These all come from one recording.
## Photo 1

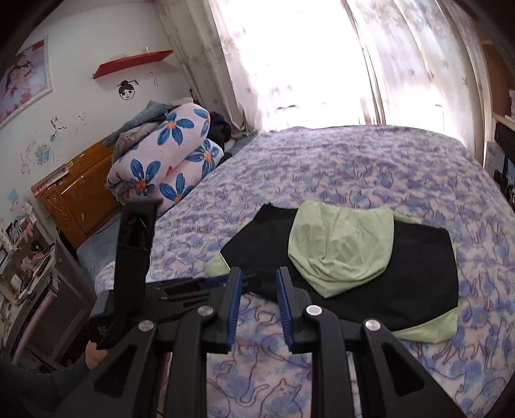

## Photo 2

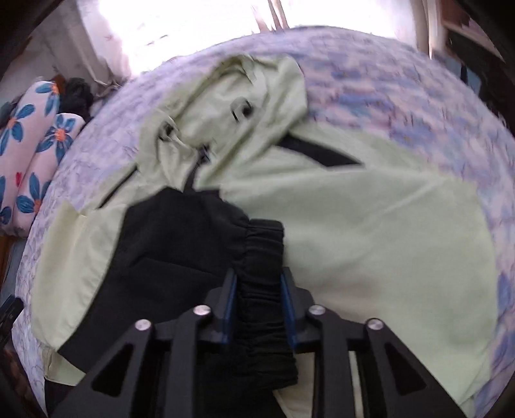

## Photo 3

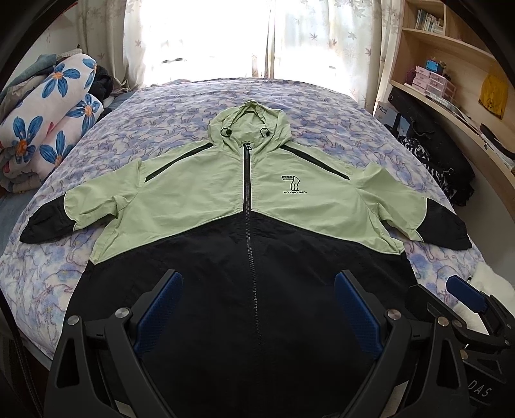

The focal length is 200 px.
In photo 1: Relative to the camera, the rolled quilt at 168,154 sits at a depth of 814 millimetres.
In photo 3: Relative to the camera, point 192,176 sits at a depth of 416 millimetres.
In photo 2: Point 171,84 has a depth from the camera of 399 millimetres.
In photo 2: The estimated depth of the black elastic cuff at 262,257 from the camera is 120 millimetres.
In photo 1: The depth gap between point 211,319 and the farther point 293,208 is 542 millimetres.
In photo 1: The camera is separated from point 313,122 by 1323 millimetres.
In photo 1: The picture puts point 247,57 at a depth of 1116 millimetres.
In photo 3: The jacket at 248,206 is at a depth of 370 millimetres.
